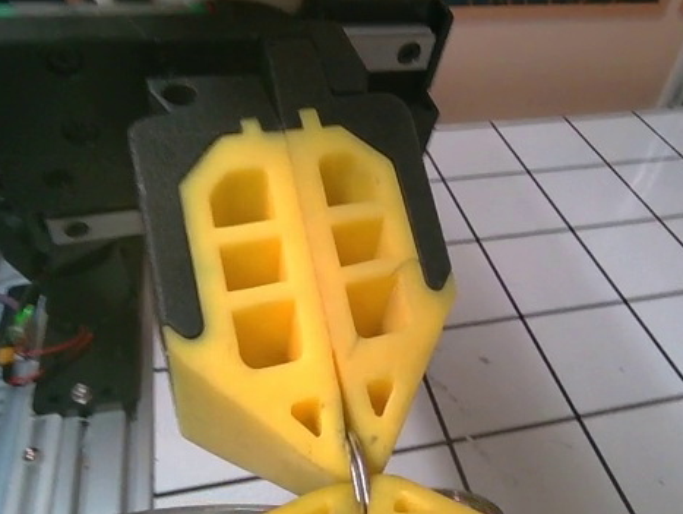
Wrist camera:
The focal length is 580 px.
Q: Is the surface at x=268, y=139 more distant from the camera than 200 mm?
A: No
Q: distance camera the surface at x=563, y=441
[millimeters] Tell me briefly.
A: The z-distance from the camera to the surface at x=563, y=441 is 395 mm.
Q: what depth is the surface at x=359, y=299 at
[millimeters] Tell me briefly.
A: The estimated depth of the surface at x=359, y=299 from the camera is 101 mm.
